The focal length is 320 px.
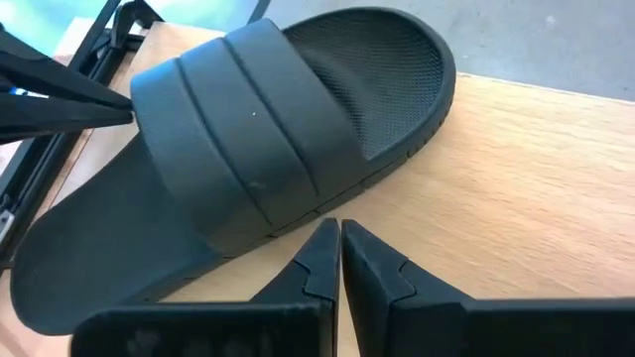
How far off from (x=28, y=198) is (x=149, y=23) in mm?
311

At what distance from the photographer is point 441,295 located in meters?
0.061

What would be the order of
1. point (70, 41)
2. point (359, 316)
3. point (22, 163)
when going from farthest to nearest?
point (70, 41), point (22, 163), point (359, 316)

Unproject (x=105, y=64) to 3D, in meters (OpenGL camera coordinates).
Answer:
(-0.309, 0.165, -0.472)

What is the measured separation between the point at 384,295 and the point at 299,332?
3.6cm

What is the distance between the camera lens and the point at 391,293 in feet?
0.208

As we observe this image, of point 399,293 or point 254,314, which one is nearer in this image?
point 254,314

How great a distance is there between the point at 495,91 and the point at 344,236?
116 millimetres

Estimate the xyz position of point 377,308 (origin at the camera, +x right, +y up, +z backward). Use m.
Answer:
(0.014, -0.029, -0.071)

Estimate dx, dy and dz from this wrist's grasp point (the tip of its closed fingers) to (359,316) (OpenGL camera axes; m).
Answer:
(0.001, -0.018, 0.025)

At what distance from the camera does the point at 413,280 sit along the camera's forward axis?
0.217 feet

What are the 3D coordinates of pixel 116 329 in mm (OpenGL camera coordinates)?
(-21, -16, -34)

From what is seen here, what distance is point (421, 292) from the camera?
0.202 feet

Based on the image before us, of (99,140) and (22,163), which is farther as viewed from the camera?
(22,163)

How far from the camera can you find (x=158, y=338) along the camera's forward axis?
34mm

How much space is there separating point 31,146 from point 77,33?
0.219 meters

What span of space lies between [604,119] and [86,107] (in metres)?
0.239

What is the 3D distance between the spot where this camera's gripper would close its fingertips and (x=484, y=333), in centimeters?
7.3

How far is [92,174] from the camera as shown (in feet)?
0.733

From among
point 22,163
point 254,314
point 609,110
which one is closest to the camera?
point 254,314

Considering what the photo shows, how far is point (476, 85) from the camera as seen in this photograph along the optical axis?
6.28 inches

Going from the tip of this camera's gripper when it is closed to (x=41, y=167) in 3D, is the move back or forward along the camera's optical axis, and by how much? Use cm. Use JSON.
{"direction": "forward", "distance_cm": 34.6}

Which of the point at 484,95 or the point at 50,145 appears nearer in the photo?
the point at 484,95

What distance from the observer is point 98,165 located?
8.84 inches

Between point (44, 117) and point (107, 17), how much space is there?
0.451 meters

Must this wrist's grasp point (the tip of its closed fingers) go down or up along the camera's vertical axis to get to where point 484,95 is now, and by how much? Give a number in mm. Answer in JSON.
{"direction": "up", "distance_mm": 58}

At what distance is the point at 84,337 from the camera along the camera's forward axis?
1.35 inches
